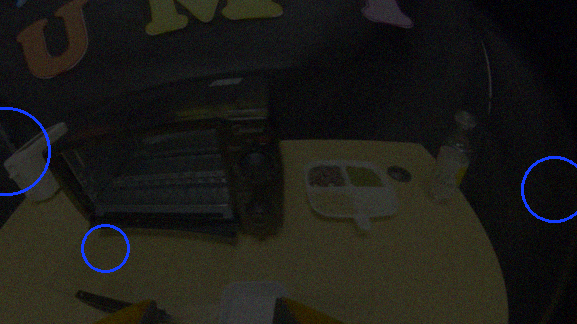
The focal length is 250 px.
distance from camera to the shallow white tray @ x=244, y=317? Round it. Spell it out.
Twenty-one centimetres
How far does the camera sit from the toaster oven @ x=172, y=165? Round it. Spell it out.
Forty-four centimetres
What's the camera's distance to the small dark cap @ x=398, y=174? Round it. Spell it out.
Fifty centimetres
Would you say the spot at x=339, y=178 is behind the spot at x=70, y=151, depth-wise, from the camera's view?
Yes
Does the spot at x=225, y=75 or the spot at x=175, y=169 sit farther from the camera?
The spot at x=225, y=75
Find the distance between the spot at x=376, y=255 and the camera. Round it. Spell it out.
Thirty-two centimetres
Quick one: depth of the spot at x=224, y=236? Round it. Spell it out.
Thirty-one centimetres
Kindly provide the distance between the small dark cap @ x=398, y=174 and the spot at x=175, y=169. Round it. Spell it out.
Forty-seven centimetres
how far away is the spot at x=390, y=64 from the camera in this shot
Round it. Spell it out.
Sixty centimetres
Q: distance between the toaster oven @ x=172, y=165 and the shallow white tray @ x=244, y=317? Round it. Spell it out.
Thirty-five centimetres
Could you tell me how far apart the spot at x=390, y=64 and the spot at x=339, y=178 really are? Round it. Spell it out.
Forty-five centimetres
